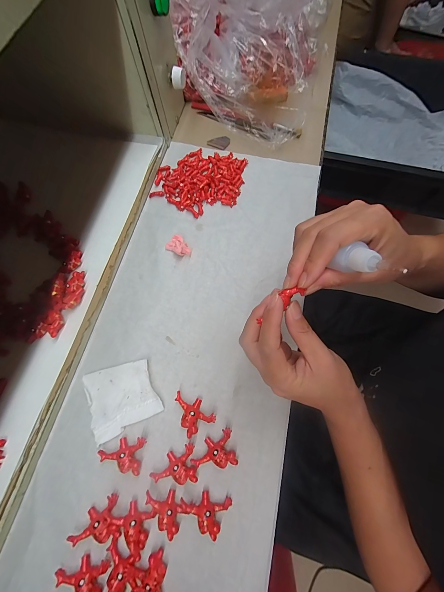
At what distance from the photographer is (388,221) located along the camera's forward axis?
17.3 cm

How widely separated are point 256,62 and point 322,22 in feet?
0.378

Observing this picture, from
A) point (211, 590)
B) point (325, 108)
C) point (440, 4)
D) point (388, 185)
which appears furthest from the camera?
point (440, 4)

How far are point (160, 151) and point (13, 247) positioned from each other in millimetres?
249

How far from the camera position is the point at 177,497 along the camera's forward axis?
0.823ft

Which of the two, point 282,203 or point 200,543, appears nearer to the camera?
point 200,543

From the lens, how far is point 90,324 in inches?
11.97

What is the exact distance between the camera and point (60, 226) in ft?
1.108

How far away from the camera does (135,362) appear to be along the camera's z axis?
0.292 metres

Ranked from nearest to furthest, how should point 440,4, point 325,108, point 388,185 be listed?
point 325,108 → point 388,185 → point 440,4

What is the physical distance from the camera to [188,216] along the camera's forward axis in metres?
0.364

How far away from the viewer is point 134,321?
317 mm

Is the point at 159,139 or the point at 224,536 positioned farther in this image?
the point at 159,139

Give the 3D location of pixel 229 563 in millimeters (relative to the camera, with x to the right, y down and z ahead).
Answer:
(7, 252, 234)

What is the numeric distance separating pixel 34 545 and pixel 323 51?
2.474 ft

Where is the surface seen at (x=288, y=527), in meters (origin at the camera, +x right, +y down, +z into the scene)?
(0.092, 0.323, 0.347)

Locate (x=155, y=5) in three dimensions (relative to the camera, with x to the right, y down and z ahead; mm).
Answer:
(-77, -336, 289)

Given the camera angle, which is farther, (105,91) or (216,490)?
(105,91)

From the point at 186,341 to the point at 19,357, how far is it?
0.190m

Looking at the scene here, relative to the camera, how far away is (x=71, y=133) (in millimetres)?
393

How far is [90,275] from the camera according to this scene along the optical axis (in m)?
0.319

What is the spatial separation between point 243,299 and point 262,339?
0.453ft

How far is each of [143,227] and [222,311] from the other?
0.566 ft
